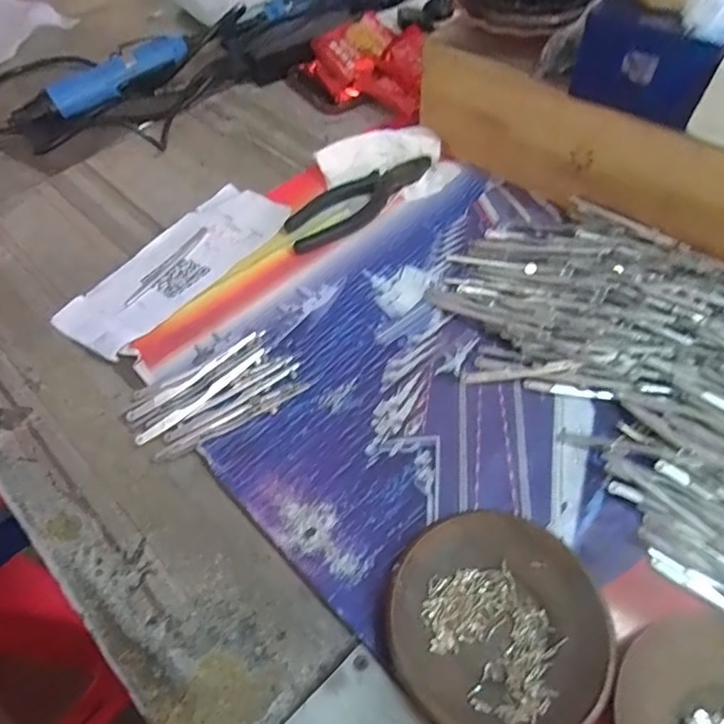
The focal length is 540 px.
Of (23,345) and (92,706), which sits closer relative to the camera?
(23,345)

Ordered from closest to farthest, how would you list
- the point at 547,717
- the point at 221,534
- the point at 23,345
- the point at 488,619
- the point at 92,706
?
the point at 547,717 < the point at 488,619 < the point at 221,534 < the point at 23,345 < the point at 92,706

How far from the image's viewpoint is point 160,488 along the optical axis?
34.7cm

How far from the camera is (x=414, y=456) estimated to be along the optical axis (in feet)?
1.16

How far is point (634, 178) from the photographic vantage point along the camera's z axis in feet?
1.42

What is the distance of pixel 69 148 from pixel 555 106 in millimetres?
482

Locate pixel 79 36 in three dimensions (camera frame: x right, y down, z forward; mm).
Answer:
(-383, -441, 729)

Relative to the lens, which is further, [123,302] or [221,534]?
[123,302]

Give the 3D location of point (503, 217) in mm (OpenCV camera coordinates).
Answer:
(127, -130, 486)

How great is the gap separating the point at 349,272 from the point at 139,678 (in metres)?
0.32

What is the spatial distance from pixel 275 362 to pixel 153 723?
0.23m

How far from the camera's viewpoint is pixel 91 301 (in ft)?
1.47

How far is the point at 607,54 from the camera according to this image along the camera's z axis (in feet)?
1.25

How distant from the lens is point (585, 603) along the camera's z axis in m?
0.29

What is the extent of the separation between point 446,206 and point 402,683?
387 mm

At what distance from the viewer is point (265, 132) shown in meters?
0.58

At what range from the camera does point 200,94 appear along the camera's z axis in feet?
2.02

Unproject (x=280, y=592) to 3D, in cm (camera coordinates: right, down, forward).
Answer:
(-4.6, 13.2, 30.7)

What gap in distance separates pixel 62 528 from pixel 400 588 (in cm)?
21.3

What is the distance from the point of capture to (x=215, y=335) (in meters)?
0.42

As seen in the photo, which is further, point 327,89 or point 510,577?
point 327,89

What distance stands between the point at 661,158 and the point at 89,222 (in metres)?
0.50

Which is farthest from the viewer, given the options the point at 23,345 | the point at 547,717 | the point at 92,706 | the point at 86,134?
the point at 92,706
